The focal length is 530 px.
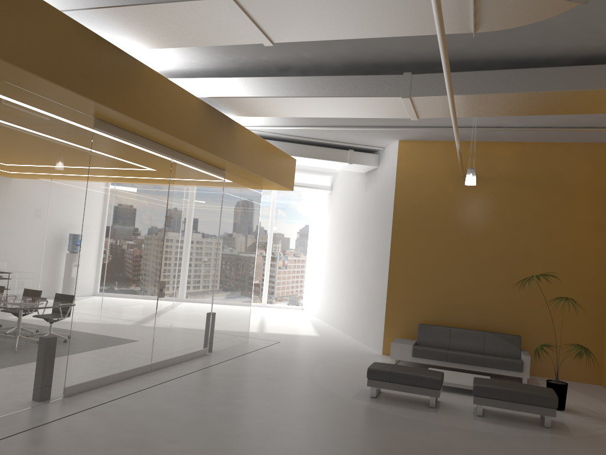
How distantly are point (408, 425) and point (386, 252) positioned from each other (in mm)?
5395

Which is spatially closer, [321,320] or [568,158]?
[568,158]

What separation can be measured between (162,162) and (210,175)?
144 cm

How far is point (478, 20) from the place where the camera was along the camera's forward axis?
15.5 feet

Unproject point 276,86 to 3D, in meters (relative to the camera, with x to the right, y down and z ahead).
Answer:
(-0.37, -1.96, 7.32)

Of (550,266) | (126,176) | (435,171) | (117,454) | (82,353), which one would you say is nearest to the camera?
(117,454)

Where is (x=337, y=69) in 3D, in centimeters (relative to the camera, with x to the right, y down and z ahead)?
(48, -220, 734)

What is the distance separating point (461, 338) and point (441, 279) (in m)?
1.24

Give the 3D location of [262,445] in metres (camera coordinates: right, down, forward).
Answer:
(-0.39, 2.12, 5.11)

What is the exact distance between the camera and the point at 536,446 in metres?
5.81

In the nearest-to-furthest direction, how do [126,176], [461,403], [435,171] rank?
1. [126,176]
2. [461,403]
3. [435,171]

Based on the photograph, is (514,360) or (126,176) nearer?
(126,176)

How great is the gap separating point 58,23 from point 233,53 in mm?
2536

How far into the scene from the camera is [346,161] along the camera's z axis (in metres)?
12.1

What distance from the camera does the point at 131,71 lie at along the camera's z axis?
6067 millimetres

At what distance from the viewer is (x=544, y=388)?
6882mm

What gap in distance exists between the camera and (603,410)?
7759 mm

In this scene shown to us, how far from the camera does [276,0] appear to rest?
184 inches

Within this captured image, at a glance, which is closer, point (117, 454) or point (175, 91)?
point (117, 454)

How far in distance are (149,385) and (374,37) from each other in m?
5.11

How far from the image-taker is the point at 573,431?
651 cm

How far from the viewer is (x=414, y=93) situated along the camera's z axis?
671 cm

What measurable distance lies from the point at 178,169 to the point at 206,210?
1103 mm
